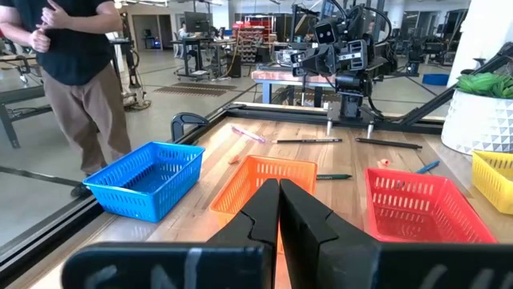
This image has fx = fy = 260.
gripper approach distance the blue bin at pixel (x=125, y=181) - 0.272 m
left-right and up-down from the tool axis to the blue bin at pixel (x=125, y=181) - 0.223 m to the left, then 0.137 m down
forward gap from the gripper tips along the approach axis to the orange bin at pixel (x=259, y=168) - 0.281 m
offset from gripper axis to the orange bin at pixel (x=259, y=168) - 0.010 m to the left, then 0.119 m down
